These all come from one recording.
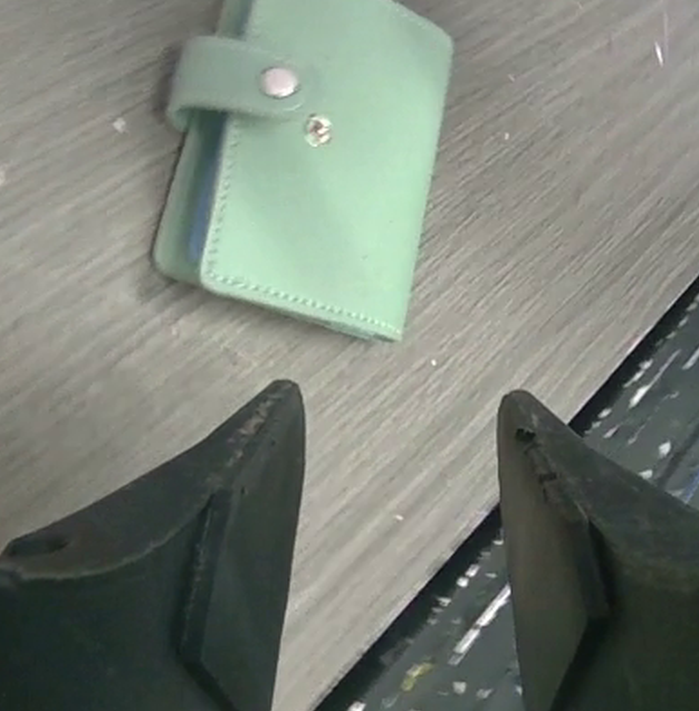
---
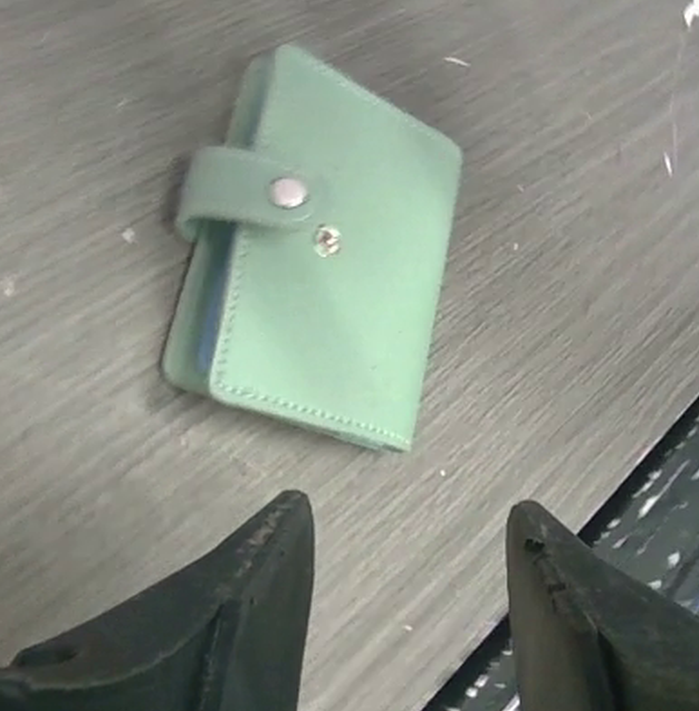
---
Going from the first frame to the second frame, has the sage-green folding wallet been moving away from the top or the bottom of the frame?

the top

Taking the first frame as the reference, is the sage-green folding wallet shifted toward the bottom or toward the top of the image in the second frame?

toward the bottom

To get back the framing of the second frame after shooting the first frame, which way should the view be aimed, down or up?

up

